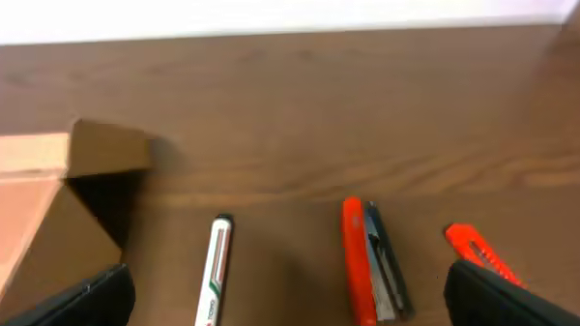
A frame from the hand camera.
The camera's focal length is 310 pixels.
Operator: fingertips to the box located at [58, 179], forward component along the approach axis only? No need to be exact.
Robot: ~0.10 m.
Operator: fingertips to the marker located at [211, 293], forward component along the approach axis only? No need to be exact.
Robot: ~0.10 m.
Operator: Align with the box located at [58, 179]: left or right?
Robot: Left.
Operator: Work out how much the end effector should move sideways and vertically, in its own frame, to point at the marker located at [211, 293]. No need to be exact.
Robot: Left: 0.05 m; down: 0.11 m.
